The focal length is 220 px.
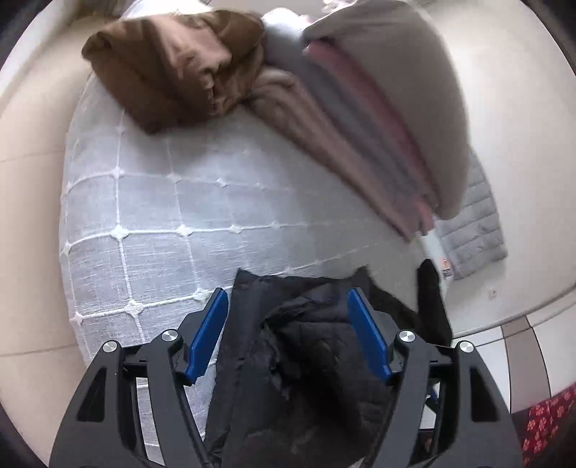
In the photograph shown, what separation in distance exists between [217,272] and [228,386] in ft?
0.405

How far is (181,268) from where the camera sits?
0.666 feet

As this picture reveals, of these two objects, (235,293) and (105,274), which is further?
(235,293)

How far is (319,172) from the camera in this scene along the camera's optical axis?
50.2cm

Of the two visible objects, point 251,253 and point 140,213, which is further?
point 251,253

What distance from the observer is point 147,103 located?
0.209m

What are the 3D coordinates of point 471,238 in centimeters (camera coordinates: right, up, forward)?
(158.1, -2.1, 142.2)

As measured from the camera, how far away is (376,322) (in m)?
0.087

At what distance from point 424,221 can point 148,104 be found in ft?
2.925

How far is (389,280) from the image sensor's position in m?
0.567

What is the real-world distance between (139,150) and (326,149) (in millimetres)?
398

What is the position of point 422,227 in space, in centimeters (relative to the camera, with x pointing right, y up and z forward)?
(53.6, 3.2, 76.5)

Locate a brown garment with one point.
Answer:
(172,68)

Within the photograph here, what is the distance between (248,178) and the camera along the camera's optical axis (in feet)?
1.090

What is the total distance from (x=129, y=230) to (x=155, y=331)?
0.323 ft

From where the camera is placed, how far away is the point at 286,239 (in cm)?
33.6

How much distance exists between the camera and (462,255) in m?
1.485

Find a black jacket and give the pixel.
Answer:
(306, 360)

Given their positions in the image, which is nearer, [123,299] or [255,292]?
[123,299]
